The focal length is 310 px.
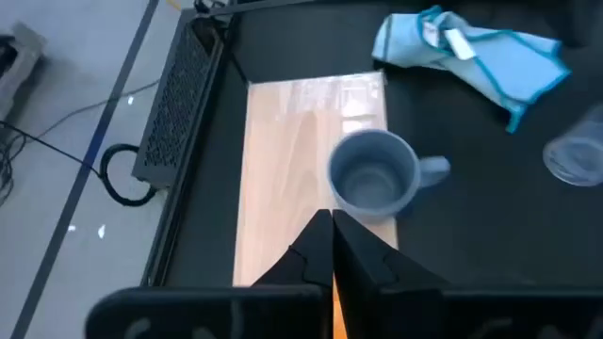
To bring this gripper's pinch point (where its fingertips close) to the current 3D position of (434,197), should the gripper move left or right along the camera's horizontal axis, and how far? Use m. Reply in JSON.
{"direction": "right", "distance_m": 0.161}

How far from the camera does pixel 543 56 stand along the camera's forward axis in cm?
41.0

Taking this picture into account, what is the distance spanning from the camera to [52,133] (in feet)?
5.264

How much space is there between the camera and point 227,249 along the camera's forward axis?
0.430 metres

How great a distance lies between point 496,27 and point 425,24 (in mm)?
131

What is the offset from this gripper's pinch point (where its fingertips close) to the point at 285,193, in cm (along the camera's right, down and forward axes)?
(-3.4, 0.9, 30.0)

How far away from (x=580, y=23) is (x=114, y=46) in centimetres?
202.5

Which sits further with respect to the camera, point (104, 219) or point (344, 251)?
point (104, 219)

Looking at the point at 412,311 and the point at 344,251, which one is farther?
the point at 344,251

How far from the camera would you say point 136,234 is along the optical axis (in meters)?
1.334

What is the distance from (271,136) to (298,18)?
23.4 centimetres

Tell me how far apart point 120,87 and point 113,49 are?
277 millimetres

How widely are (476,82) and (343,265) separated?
1.428 ft

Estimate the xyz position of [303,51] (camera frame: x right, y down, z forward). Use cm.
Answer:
(0.0, -20.2, 50.7)

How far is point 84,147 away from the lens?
5.055ft

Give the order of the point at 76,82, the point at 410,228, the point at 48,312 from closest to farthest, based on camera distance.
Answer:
the point at 410,228 < the point at 48,312 < the point at 76,82

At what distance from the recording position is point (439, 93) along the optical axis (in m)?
0.440

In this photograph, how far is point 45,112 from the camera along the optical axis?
65.22 inches

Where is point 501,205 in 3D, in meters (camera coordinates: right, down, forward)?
(0.248, 0.041, 0.379)

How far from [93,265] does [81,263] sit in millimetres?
69

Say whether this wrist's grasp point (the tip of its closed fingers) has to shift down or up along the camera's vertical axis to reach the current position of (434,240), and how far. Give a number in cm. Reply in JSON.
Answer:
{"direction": "down", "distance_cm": 6.6}

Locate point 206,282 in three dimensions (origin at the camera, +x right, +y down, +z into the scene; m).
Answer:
(-0.135, 0.152, 0.421)

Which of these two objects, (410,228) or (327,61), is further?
(327,61)

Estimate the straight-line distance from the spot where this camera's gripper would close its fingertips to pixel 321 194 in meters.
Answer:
0.289

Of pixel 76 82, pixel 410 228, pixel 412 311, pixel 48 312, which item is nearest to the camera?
pixel 412 311

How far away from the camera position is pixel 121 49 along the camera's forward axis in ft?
5.595

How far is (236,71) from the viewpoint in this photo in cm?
52.2
